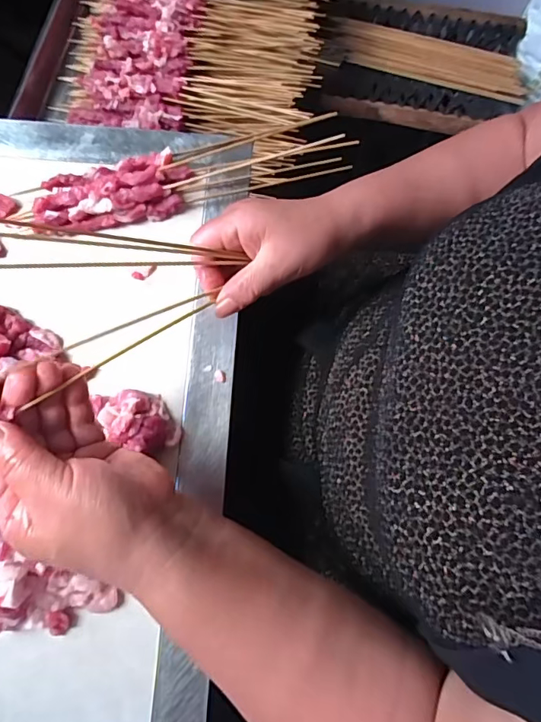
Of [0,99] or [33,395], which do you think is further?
[0,99]

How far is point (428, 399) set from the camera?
0.28 meters

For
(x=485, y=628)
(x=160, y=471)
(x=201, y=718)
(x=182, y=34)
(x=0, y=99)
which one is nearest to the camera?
(x=485, y=628)

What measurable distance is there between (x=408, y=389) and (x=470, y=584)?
0.321ft

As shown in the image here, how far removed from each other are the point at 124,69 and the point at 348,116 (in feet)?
1.10

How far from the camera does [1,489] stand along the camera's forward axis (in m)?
0.28

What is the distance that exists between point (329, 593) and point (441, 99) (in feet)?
2.34

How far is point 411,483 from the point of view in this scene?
27.5 centimetres

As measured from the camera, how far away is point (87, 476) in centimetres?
27.4

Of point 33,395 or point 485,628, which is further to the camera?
point 33,395

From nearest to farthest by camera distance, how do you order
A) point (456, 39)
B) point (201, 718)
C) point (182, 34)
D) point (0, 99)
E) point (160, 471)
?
point (160, 471), point (201, 718), point (182, 34), point (456, 39), point (0, 99)

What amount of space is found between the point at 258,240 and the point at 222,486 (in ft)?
0.62

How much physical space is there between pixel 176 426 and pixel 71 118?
1.380 feet

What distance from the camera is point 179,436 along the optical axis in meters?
0.39

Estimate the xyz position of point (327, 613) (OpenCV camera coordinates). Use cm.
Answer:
(3.2, 14.0, 31.0)

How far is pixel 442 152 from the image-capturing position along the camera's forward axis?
377 millimetres

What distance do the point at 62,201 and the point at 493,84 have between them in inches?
27.42

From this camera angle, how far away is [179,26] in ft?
1.83

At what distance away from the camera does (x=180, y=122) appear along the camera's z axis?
0.56 m

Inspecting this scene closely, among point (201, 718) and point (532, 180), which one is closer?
point (532, 180)

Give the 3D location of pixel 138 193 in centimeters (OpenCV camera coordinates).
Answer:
(-11.1, -14.2, 38.8)

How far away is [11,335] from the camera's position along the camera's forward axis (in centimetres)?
38.1

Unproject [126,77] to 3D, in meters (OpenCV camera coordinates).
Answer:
(-0.175, -0.347, 0.544)
